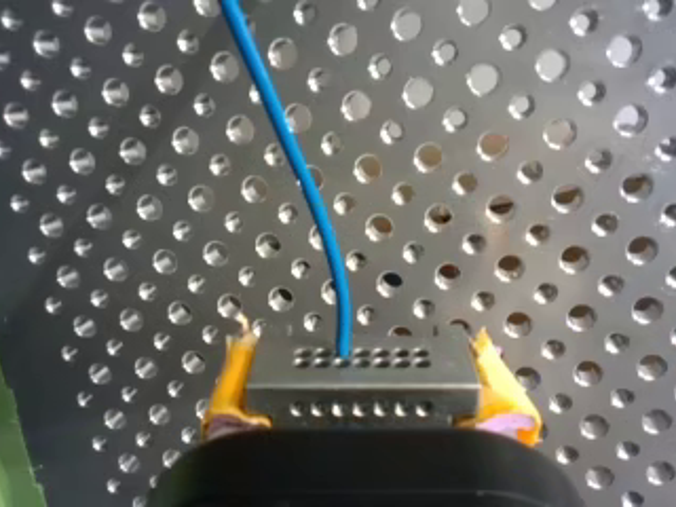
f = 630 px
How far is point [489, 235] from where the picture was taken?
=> 0.207m
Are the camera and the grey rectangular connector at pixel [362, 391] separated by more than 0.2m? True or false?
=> False
